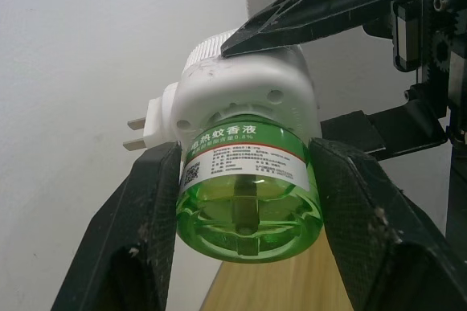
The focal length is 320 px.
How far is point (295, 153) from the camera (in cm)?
8.8
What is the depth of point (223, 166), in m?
0.081
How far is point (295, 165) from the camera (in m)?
0.085
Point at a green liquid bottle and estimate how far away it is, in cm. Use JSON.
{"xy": [248, 204], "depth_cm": 8.2}
